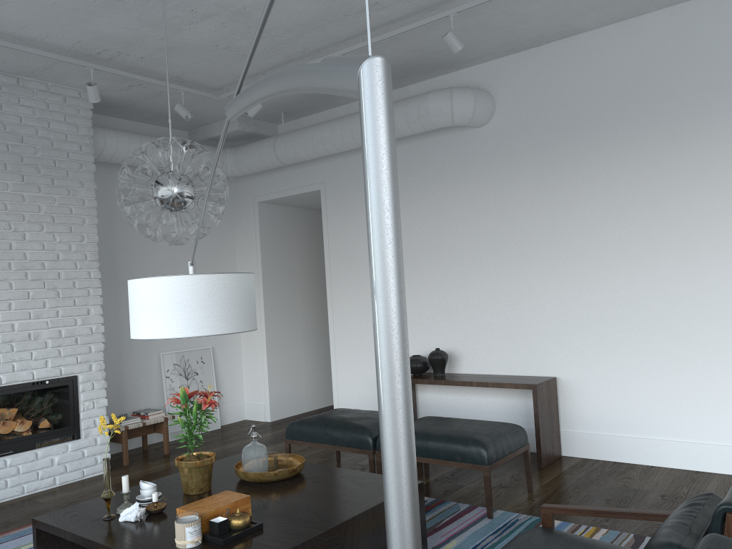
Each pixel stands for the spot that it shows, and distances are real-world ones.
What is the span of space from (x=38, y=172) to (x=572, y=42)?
4.28 meters

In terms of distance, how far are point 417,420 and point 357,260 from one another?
221cm

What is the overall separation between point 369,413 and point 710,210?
275 centimetres

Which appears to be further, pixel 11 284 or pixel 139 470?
pixel 139 470

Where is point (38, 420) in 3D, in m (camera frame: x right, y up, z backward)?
(-2.53, -1.13, -4.89)

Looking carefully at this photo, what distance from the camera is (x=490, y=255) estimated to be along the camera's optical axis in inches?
209

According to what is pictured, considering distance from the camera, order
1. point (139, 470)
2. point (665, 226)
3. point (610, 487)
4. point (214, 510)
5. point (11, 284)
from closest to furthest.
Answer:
point (214, 510) < point (610, 487) < point (665, 226) < point (11, 284) < point (139, 470)

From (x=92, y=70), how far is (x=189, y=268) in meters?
3.17

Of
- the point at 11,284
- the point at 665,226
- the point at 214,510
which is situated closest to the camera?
the point at 214,510

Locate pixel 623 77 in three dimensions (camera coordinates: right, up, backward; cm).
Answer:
(188, 144, -462)

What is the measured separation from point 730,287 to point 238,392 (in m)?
5.03

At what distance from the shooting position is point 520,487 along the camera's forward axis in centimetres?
425

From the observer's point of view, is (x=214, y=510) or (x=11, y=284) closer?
(x=214, y=510)

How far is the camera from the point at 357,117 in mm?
5611

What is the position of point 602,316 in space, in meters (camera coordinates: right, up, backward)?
(1.77, -0.31, -4.75)

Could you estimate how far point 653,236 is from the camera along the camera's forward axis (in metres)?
4.52

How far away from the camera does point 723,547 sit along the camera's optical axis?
5.16 ft

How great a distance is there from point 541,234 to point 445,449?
202 centimetres

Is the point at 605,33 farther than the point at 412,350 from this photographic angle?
No

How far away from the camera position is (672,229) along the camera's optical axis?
4440 mm

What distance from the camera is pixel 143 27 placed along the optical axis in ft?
13.9

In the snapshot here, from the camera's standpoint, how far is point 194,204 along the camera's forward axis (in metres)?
3.06

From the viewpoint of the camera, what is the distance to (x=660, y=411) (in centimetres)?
451
